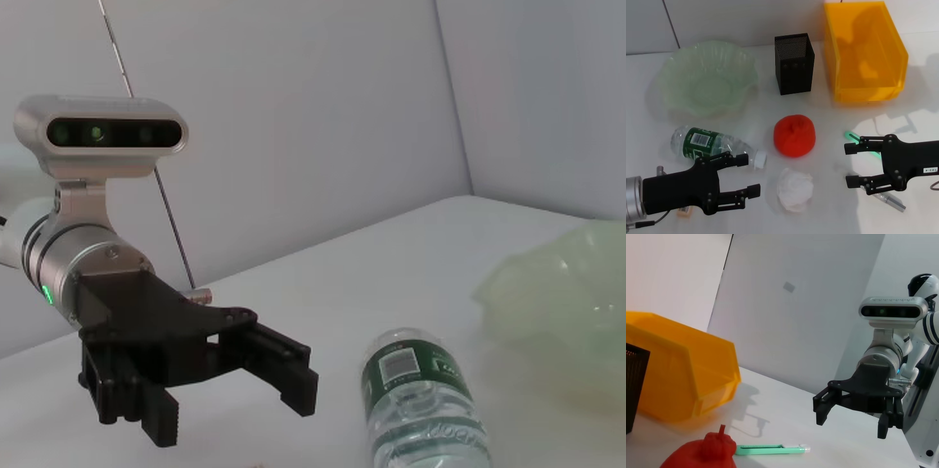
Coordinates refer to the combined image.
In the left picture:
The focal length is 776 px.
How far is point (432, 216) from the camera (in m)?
0.888
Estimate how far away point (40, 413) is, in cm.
67.0
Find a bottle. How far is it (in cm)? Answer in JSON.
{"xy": [425, 426], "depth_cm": 38.3}
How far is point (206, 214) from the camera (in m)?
0.893
